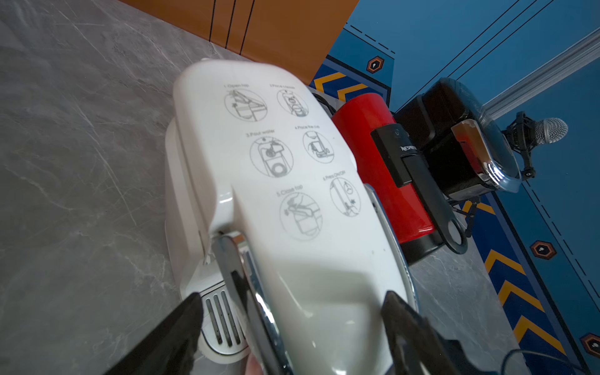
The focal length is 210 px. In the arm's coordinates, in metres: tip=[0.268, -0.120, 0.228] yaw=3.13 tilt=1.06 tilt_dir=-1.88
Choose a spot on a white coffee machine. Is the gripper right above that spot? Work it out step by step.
White coffee machine: at (276, 162)
Spot straight below the gripper: (293, 303)
Error right in the picture ≈ -0.015 m
Error up in the picture ≈ 0.063 m
Picture right, in the arm's axes = (cos(yaw), sin(yaw)) = (cos(3.13), sin(3.13)) = (-1.000, 0.012)
Picture up, in the arm's axes = (-sin(yaw), cos(yaw)) = (-0.012, -1.000)
Move = error right · picture right + error up · picture up = -0.015 · (-1.000, 0.012) + 0.063 · (-0.012, -1.000) = (0.014, -0.063) m
New position = tip + move = (0.268, -0.120) + (0.014, -0.063) = (0.282, -0.183) m
Distance to move = √(0.014² + (-0.063)²) = 0.065 m
Lined up (within 0.02 m)? 0.065 ≥ 0.02, so no
